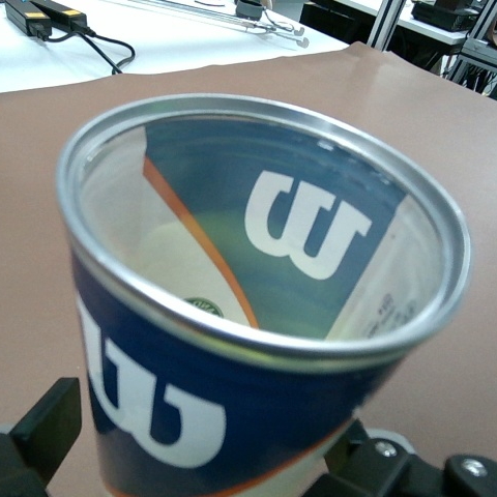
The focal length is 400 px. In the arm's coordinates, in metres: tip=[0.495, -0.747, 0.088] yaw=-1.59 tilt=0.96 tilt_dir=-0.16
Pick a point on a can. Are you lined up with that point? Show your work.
Can: pixel (253, 312)
Going straight down, the gripper lands at: (177, 483)
Error right in the image ≈ 0.016 m
Error up in the image ≈ 0.021 m
Image right, in the arm's axes = (cos(yaw), sin(yaw)) = (cos(-1.59), sin(-1.59)) = (-0.019, -1.000)
Image up, in the arm's axes = (-sin(yaw), cos(yaw)) = (1.000, -0.019)
Move = error right × image right + error up × image up = 0.016 × (-0.019, -1.000) + 0.021 × (1.000, -0.019) = (0.021, -0.016) m
New position = tip + move = (0.495, -0.747) + (0.021, -0.016) = (0.516, -0.763) m
Distance to move = √(0.021² + (-0.016)²) = 0.026 m
Lined up (within 0.02 m)? 0.026 ≥ 0.02, so no
